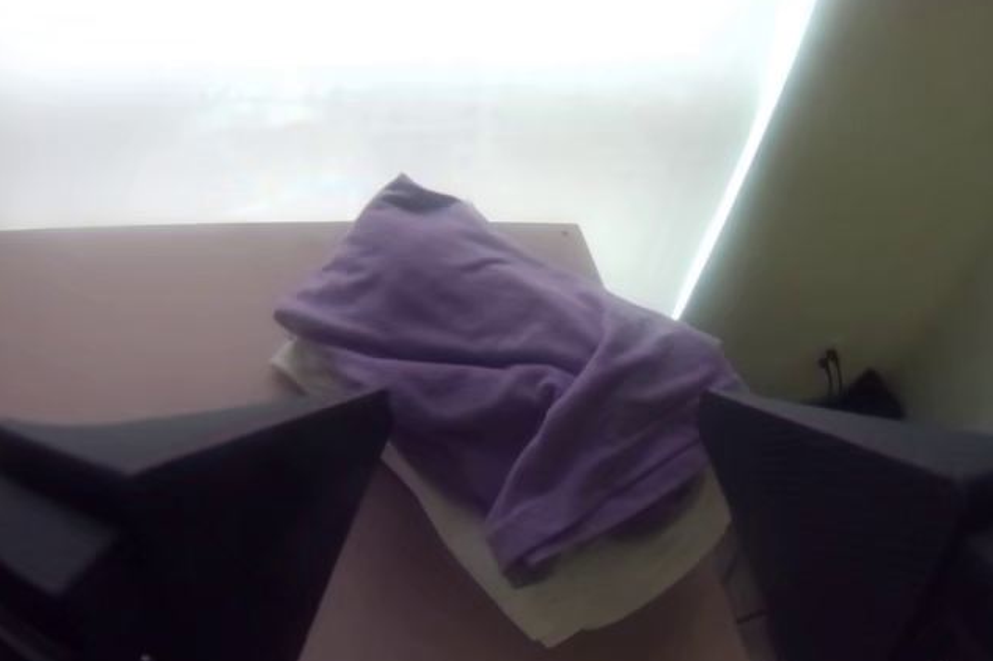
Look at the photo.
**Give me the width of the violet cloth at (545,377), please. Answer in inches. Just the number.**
6.0

